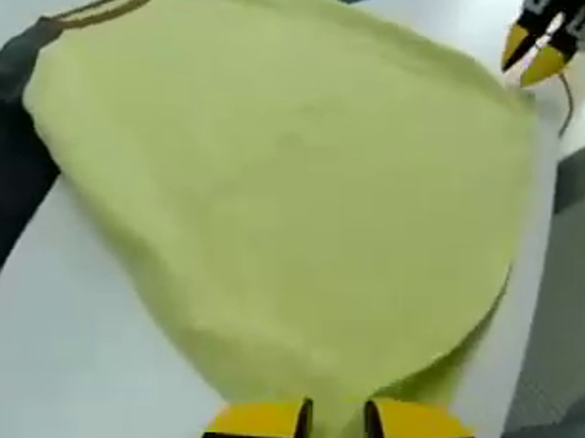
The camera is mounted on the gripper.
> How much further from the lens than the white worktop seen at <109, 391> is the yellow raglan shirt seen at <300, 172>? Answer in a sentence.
Relative to the camera, the yellow raglan shirt seen at <300, 172> is deeper than the white worktop seen at <109, 391> by 8.6 cm.
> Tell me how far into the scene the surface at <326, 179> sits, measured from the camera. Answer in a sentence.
The surface at <326, 179> lies at roughly 22.2 cm from the camera.
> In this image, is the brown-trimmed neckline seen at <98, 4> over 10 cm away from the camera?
Yes
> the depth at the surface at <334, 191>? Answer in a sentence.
The estimated depth of the surface at <334, 191> from the camera is 21.7 cm.
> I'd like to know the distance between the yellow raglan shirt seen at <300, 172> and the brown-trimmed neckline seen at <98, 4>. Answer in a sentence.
The yellow raglan shirt seen at <300, 172> and the brown-trimmed neckline seen at <98, 4> are 30.3 cm apart.
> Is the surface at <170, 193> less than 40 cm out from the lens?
Yes
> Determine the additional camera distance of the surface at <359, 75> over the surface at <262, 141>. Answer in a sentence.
The depth of the surface at <359, 75> exceeds that of the surface at <262, 141> by 6.2 cm.
